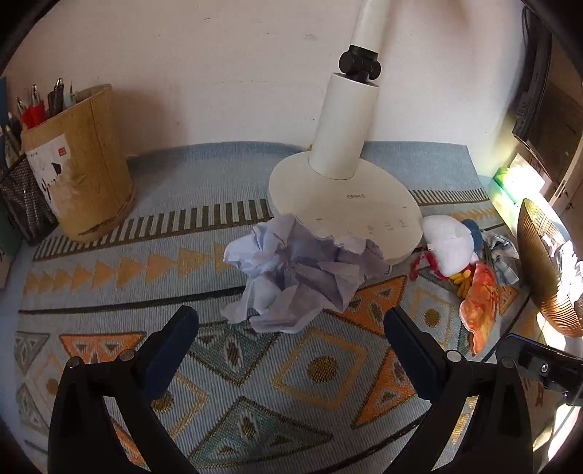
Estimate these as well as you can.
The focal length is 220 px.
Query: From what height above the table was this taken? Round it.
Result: 13 cm
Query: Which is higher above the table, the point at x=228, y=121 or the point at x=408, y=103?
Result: The point at x=408, y=103
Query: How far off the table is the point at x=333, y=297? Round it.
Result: 2 cm
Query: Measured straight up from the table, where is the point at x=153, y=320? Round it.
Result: 0 cm
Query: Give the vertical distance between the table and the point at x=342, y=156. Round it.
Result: 4 cm
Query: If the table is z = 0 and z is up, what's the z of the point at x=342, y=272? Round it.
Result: 4 cm
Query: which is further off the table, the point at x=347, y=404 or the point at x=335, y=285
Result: The point at x=335, y=285
